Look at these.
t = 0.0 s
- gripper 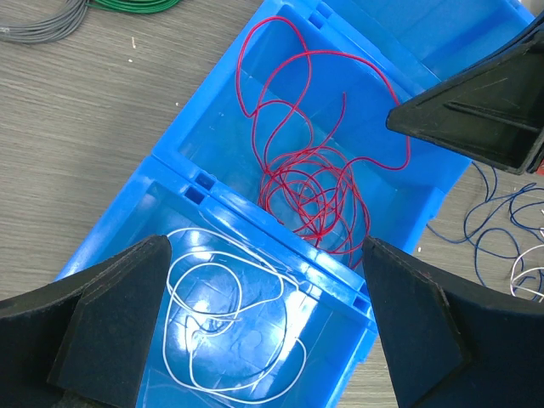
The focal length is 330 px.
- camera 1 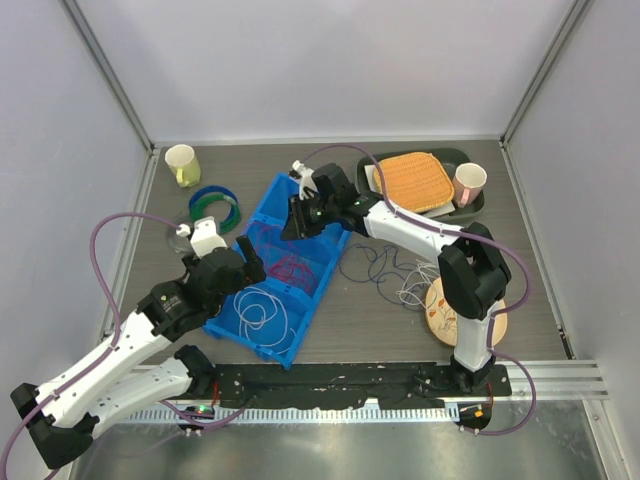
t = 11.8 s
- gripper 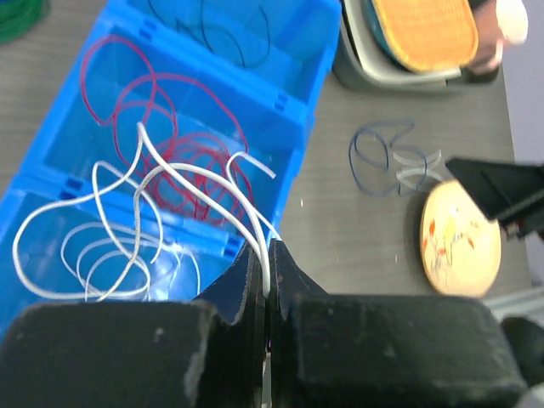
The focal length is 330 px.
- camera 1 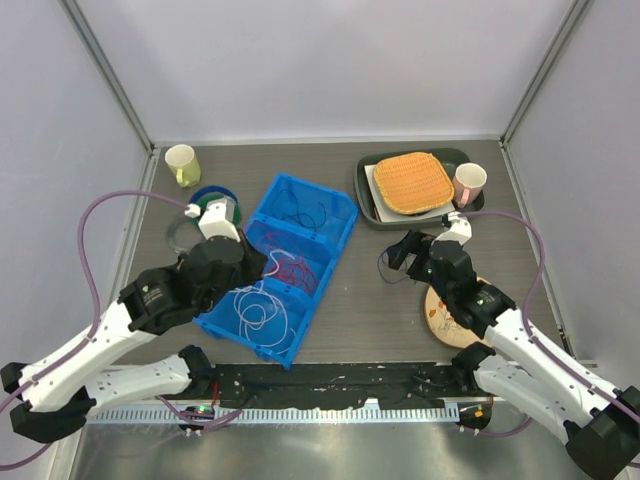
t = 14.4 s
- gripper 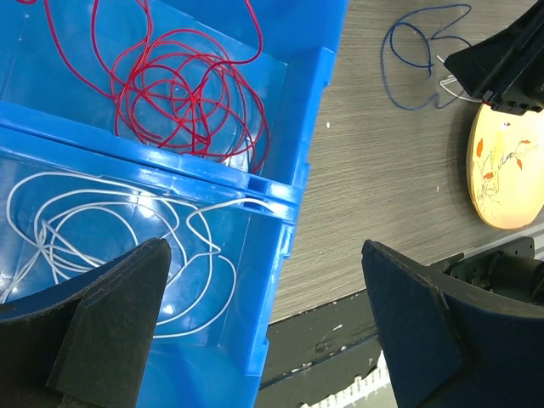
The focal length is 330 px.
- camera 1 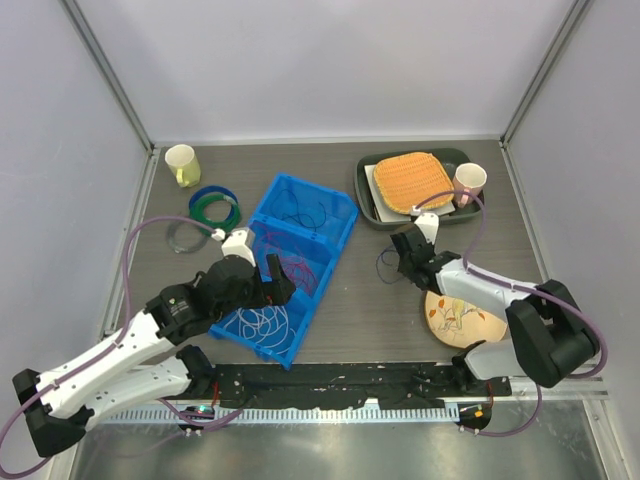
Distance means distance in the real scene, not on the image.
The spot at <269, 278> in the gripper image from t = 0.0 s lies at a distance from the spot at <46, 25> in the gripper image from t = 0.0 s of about 29 cm.
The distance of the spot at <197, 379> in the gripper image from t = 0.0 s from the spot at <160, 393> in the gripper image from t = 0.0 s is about 3 cm.
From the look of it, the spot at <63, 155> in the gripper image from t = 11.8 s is 29 cm from the camera.
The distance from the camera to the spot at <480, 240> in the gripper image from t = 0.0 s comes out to 41 cm.
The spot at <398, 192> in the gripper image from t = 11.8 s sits 54 cm from the camera.
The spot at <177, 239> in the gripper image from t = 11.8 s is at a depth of 28 cm.
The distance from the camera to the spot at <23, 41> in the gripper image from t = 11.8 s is 34 cm.
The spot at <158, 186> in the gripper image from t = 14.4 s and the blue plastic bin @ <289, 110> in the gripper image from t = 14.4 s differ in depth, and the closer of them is the spot at <158, 186> in the gripper image from t = 14.4 s.
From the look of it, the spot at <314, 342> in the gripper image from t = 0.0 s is 33 cm from the camera.
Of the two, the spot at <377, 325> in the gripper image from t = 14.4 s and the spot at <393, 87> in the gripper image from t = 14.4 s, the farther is the spot at <393, 87> in the gripper image from t = 14.4 s.
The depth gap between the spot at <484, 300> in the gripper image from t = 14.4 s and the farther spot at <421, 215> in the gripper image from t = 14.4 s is 34 cm.
